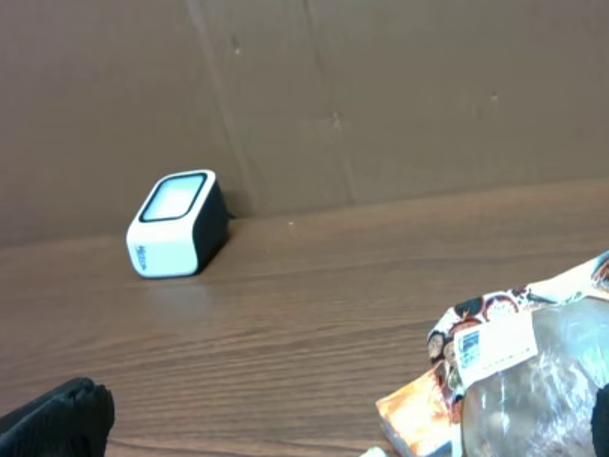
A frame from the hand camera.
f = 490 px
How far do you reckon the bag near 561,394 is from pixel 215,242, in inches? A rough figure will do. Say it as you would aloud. eighteen inches
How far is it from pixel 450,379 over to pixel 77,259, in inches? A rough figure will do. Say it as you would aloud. twenty-four inches
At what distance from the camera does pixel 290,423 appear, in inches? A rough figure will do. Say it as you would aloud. thirteen inches
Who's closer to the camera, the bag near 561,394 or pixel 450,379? the bag near 561,394
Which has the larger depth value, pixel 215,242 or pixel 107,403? pixel 215,242
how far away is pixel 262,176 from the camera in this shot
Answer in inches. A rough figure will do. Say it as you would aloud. twenty-seven inches
